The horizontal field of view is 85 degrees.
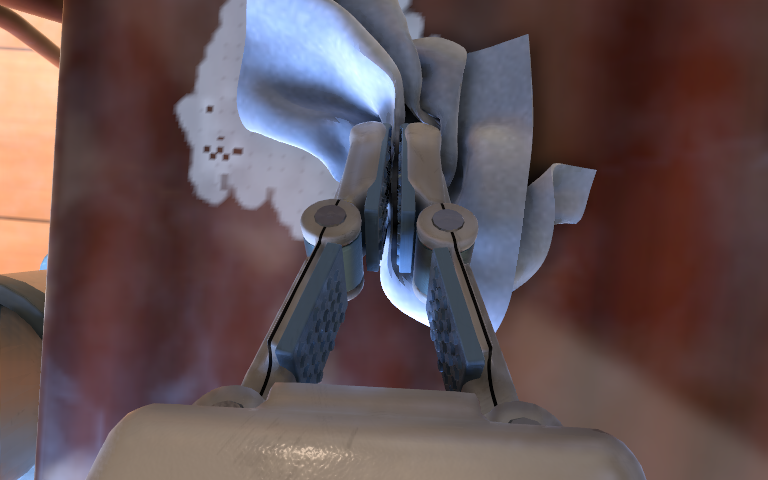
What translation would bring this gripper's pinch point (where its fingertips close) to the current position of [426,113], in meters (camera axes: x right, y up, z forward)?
(0.012, 0.024, 0.012)

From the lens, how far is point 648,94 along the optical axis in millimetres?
151

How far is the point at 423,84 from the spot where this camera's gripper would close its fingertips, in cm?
3.8

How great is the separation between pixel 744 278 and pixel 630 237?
0.042 meters

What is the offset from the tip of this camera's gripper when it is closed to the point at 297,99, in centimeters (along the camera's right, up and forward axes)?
(-3.4, 3.0, 1.4)

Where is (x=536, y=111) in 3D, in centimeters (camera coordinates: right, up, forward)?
(5.5, 4.7, 15.3)

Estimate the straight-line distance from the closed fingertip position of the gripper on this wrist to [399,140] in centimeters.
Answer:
1.3

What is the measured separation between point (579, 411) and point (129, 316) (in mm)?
173

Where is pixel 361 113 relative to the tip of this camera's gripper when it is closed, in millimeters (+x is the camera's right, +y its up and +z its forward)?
(-11, 26, 16)

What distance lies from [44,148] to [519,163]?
1.164 m

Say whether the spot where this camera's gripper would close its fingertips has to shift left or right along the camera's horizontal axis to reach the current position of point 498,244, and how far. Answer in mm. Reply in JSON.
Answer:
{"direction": "right", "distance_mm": 32}

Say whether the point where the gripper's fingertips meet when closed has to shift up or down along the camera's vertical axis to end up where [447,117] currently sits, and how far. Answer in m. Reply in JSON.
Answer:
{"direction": "up", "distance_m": 0.021}

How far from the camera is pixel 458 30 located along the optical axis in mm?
153

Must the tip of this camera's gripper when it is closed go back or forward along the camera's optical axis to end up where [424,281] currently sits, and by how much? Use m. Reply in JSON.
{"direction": "back", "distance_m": 0.026}

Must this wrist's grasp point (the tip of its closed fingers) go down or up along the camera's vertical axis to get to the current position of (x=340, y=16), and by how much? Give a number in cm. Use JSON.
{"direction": "up", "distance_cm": 5.1}

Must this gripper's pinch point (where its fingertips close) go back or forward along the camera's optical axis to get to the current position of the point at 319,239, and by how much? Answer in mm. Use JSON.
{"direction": "back", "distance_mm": 37}

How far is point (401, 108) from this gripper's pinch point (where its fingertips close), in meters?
0.023

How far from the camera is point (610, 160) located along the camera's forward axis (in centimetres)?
15.2

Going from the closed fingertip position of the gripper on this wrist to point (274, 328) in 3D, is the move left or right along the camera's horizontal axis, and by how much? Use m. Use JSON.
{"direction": "left", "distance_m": 0.024}

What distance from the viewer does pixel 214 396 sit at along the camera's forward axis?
0.232ft
